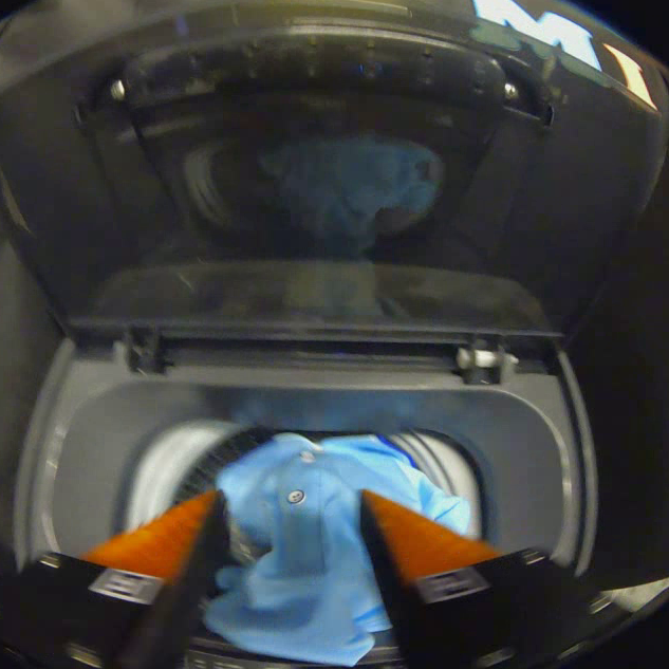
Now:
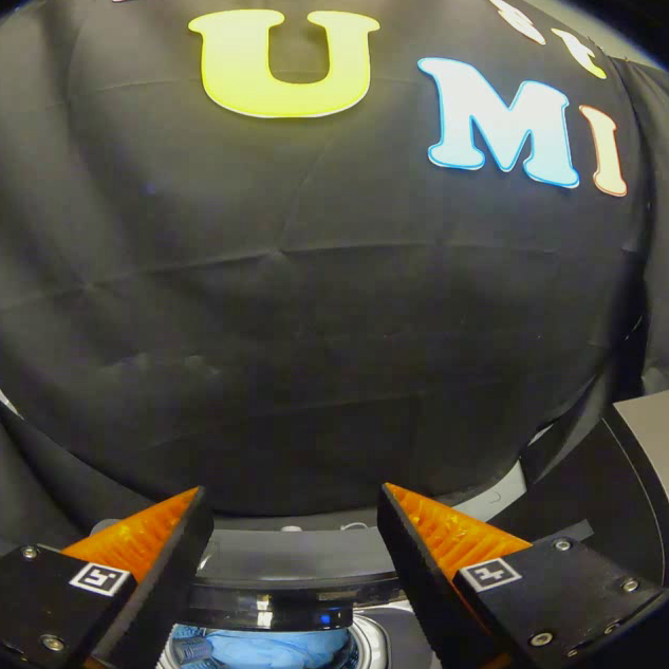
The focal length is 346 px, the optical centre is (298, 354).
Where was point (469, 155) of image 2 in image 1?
[507, 41]
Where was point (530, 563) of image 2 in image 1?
on the gripper
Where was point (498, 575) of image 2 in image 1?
on the gripper
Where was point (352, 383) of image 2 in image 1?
hidden
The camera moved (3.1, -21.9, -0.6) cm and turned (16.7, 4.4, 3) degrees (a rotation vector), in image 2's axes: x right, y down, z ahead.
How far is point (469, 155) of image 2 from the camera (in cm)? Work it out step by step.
In image 1: (507, 41)
Lens distortion: too large to triangulate
Depth ≈ 47.8 cm
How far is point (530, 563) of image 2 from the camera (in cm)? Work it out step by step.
In image 1: it moves with the camera, so can't triangulate
Depth ≈ 6.1 cm
